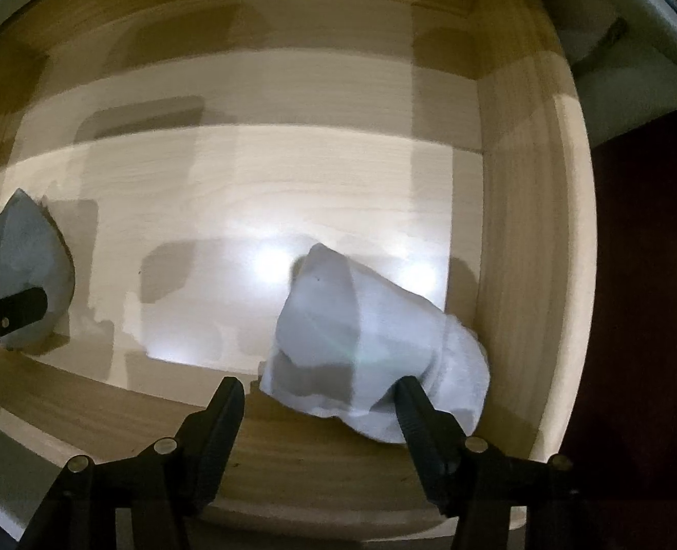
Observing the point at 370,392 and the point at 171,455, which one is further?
the point at 370,392

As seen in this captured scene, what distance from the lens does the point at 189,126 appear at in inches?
5.02

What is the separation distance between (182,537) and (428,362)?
0.09 meters

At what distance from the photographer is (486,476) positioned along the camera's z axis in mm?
59

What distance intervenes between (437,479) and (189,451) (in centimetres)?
6.4

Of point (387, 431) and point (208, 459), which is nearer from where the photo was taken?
point (208, 459)

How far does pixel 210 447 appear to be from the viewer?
7.2 centimetres

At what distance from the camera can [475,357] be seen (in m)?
0.11

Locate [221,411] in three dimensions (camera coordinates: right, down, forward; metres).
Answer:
(-0.036, 0.042, 0.088)

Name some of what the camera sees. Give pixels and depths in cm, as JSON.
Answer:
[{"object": "white garment", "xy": [371, 344], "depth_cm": 10.6}]

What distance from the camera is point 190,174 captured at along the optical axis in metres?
0.13

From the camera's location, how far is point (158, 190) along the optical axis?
5.07 inches

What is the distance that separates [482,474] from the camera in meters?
0.06

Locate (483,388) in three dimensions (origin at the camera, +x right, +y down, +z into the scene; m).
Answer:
(0.057, 0.043, 0.109)

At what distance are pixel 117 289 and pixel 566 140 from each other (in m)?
0.20

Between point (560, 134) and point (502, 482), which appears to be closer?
point (502, 482)

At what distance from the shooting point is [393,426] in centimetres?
10.5

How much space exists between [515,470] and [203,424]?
88mm
